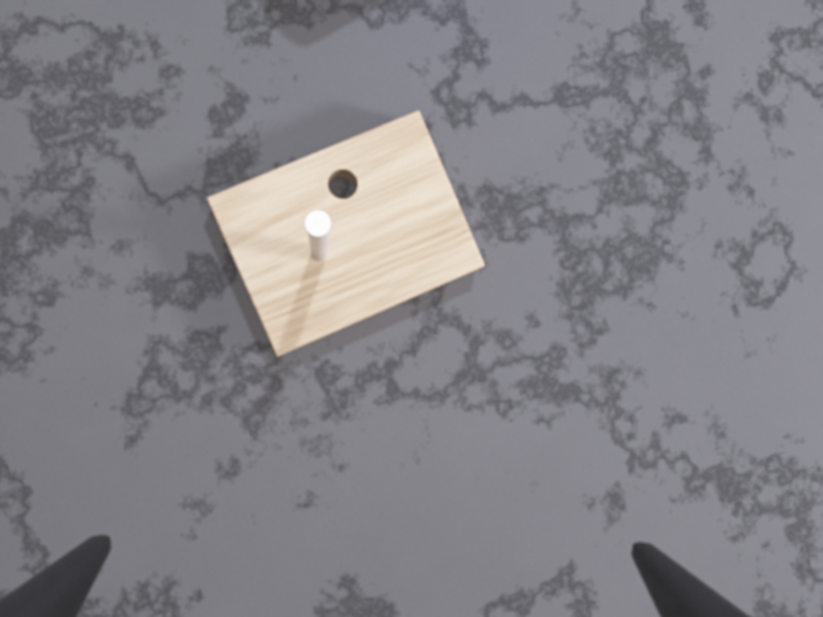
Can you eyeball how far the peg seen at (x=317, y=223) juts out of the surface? 69 mm
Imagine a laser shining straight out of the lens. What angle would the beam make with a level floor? 82 deg
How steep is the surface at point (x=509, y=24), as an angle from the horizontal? 0 deg
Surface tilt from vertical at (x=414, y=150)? 90 deg
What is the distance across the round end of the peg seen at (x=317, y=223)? 6 mm
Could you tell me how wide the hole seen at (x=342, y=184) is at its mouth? 11 mm
